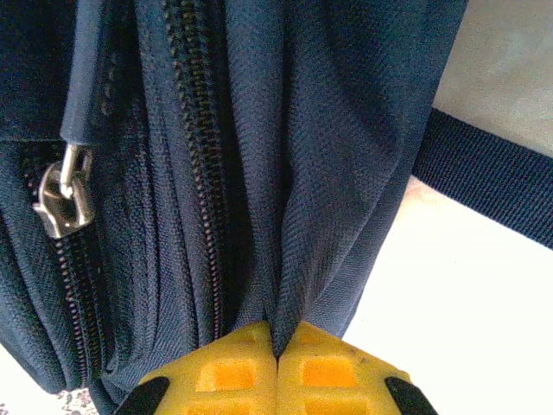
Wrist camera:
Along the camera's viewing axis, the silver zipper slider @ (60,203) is 9 centimetres out.
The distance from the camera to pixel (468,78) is 10 centimetres.
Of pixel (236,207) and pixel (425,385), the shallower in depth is pixel (236,207).
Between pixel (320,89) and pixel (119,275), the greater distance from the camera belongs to pixel (119,275).
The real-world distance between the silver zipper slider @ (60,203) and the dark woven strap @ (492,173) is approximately 12 centimetres.
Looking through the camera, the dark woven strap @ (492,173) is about 10 centimetres away.
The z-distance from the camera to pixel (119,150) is 8 centimetres.
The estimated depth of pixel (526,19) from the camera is 9 centimetres.
